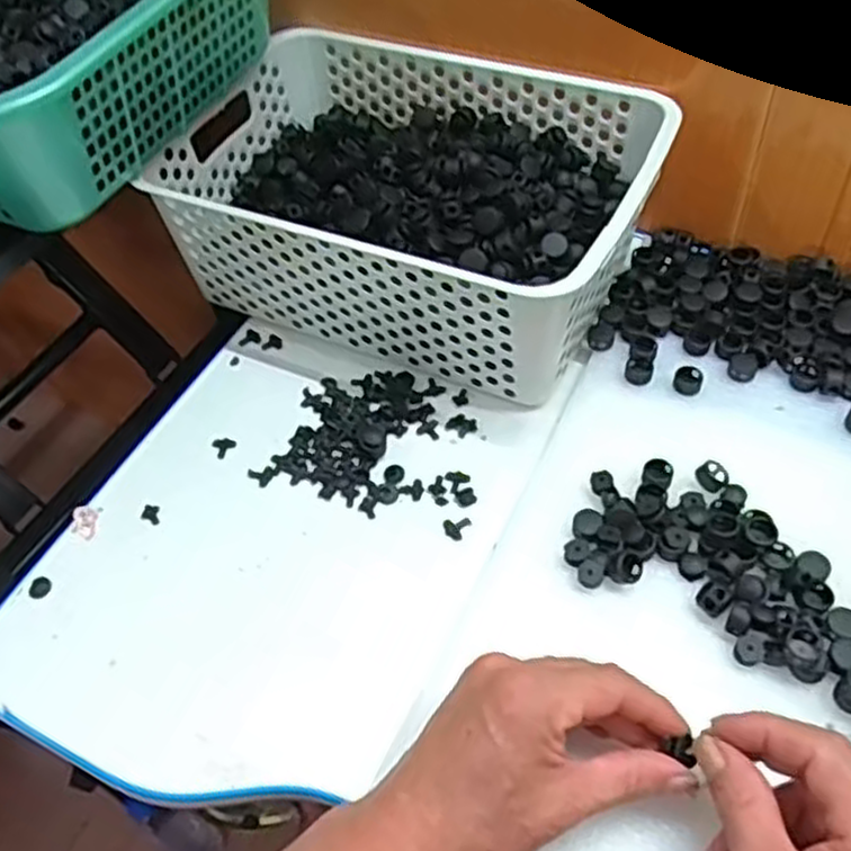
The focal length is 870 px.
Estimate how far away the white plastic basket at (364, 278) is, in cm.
58.8
